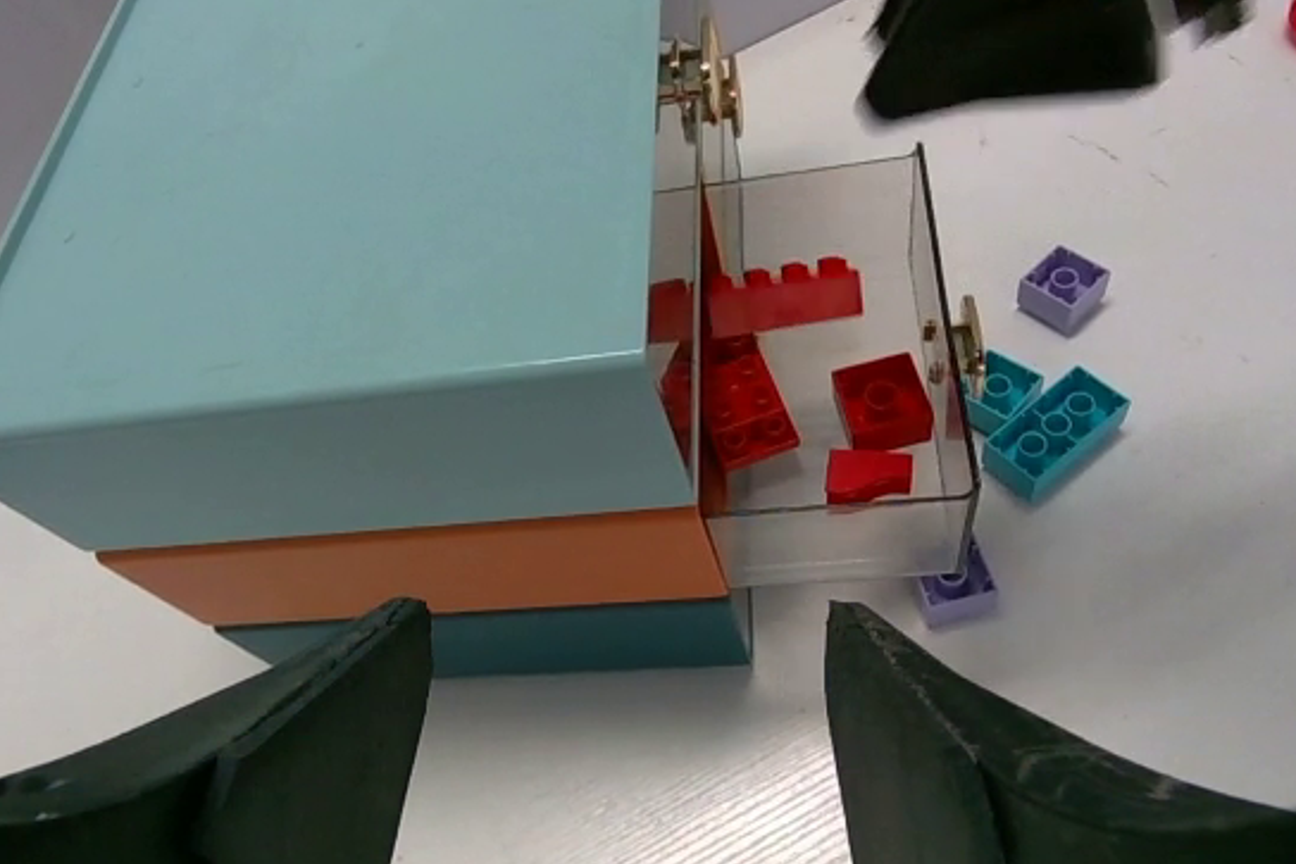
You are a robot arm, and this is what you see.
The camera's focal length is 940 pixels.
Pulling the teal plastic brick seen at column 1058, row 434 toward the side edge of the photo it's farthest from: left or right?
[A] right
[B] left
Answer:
[B]
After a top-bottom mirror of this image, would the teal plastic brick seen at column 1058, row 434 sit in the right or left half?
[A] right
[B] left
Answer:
[A]
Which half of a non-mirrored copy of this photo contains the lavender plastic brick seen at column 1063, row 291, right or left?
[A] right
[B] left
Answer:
[A]
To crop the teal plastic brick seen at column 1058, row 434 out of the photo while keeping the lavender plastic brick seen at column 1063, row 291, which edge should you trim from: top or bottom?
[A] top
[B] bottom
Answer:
[B]
